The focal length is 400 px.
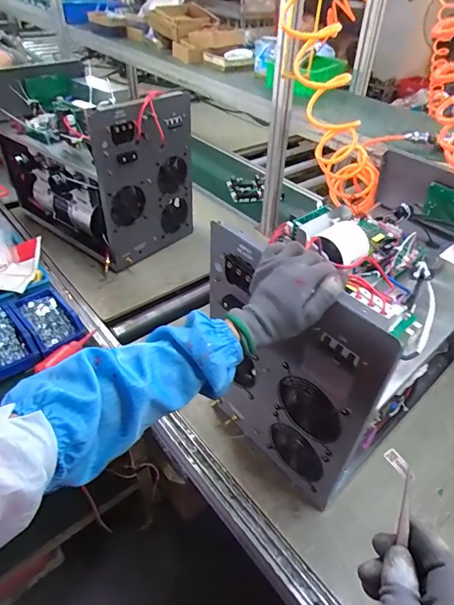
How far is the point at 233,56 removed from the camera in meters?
1.534

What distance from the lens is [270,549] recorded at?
668 mm

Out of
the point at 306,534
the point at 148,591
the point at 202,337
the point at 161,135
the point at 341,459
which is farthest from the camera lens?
the point at 148,591

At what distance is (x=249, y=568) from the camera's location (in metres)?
1.344

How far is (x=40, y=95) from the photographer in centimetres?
138.1

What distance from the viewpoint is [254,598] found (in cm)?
130.0

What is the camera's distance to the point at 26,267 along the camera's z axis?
1085 mm

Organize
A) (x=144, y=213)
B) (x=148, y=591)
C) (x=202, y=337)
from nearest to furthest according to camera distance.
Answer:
(x=202, y=337), (x=144, y=213), (x=148, y=591)

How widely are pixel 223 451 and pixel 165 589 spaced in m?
0.879

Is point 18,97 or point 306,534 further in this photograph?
point 18,97

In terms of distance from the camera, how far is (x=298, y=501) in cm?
73.4

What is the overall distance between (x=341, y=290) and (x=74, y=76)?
125.1 centimetres

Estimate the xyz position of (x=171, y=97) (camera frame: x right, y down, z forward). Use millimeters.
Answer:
(-145, -544, 1081)

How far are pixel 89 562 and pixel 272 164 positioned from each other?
1442mm

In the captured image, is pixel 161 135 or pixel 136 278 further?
pixel 136 278

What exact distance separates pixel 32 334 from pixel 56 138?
54.1 centimetres

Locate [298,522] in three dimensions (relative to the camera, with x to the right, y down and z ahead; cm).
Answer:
(12.4, 38.0, 69.5)

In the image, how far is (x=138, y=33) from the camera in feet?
5.671

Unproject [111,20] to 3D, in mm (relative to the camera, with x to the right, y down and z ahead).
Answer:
(-532, -1316, 1916)

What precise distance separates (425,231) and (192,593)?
4.349 feet

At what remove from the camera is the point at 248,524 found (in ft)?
2.290

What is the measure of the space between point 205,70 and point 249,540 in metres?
1.517
